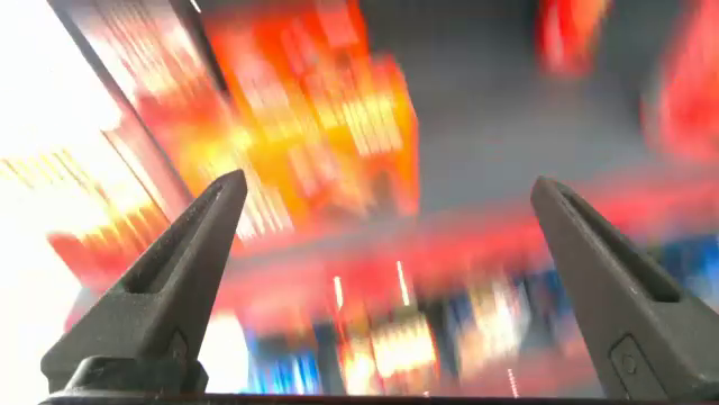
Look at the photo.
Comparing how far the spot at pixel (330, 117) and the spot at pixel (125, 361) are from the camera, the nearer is the spot at pixel (125, 361).
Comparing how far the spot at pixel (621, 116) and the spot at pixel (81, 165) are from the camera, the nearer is the spot at pixel (81, 165).
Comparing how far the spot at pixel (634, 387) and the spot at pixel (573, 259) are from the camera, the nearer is the spot at pixel (634, 387).
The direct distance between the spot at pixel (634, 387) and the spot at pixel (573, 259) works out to 3.3 cm.
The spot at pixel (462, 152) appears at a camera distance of 34.2 cm.
